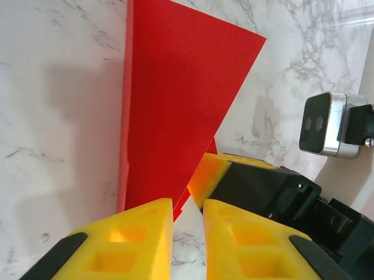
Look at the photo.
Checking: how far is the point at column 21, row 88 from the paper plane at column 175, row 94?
~7.1 centimeters

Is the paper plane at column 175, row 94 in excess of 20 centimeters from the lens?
no

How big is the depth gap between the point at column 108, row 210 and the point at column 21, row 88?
~4.0 centimeters

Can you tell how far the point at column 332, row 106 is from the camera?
~13.9 centimeters

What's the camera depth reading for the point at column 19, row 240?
~11.3 centimeters

